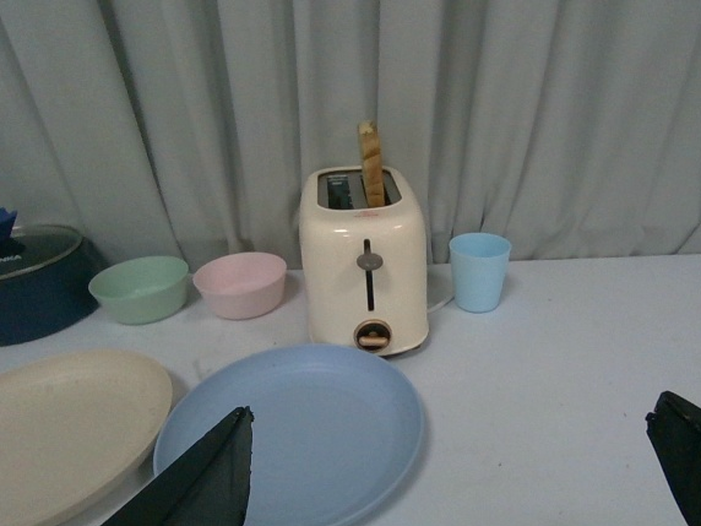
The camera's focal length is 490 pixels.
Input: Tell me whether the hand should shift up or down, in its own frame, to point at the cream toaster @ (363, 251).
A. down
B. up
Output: A
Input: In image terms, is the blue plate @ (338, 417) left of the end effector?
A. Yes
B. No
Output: A
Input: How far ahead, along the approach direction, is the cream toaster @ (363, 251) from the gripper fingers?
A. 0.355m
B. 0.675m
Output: A
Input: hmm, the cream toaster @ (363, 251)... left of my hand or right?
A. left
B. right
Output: A
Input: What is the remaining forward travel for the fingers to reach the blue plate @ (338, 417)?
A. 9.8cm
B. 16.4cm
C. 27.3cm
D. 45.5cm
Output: C
